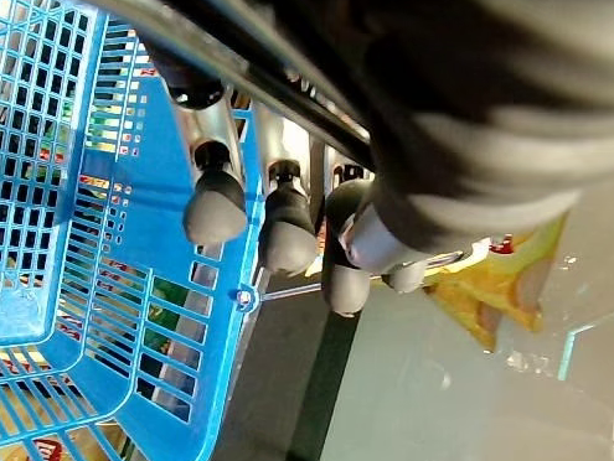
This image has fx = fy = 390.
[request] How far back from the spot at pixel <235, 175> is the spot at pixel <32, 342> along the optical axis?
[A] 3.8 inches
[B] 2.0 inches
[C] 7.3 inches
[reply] [C]
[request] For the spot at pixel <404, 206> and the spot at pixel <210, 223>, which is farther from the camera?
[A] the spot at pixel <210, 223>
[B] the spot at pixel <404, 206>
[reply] [A]
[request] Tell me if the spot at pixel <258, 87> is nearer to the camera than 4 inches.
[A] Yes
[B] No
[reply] [A]
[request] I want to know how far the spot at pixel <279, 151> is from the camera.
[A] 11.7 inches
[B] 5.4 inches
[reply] [B]
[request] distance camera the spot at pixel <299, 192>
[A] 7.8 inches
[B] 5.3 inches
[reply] [B]
